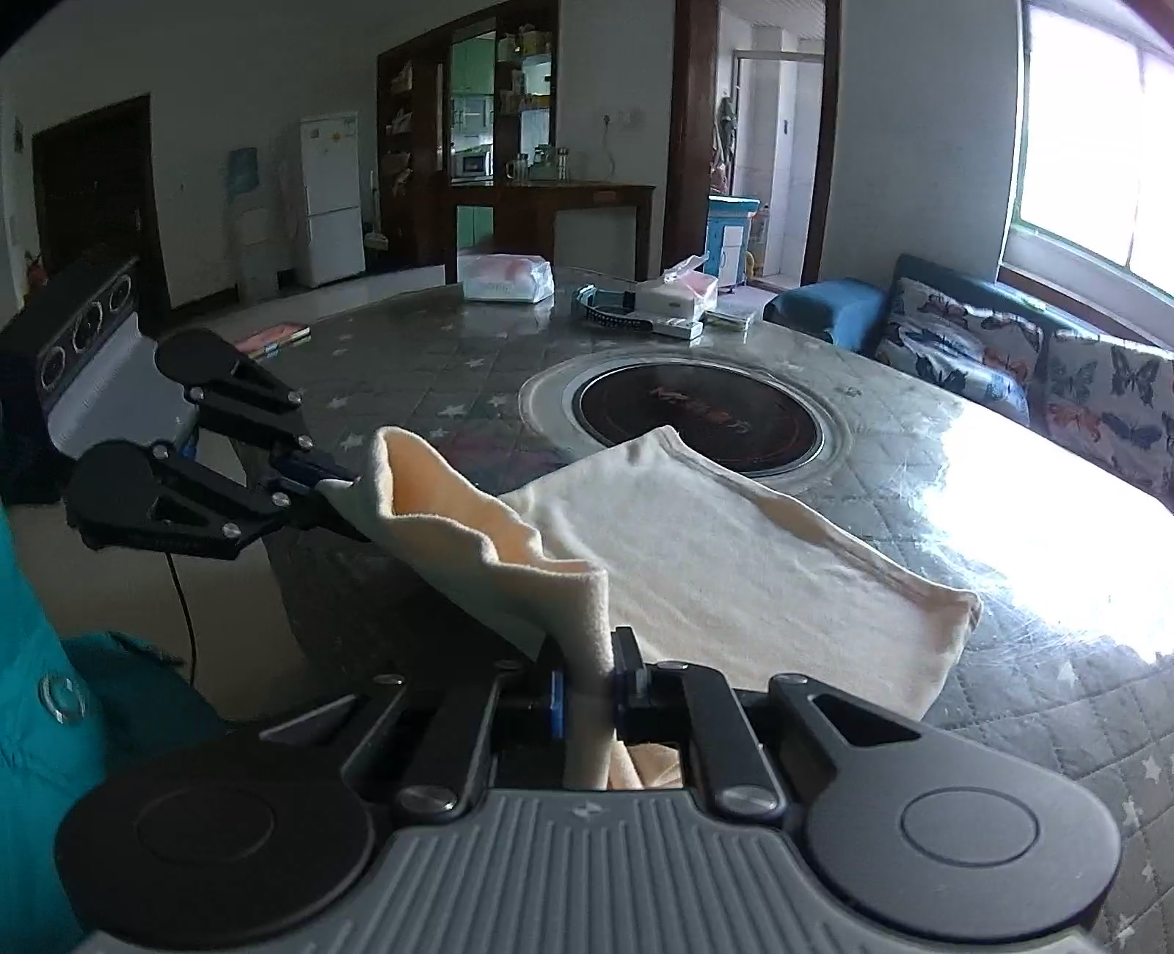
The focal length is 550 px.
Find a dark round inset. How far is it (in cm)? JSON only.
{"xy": [735, 419], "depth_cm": 50.5}
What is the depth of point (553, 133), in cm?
267.9
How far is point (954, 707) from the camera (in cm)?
23.5
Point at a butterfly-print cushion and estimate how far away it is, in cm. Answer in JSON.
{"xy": [1009, 339], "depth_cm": 143.4}
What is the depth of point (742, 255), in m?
3.526
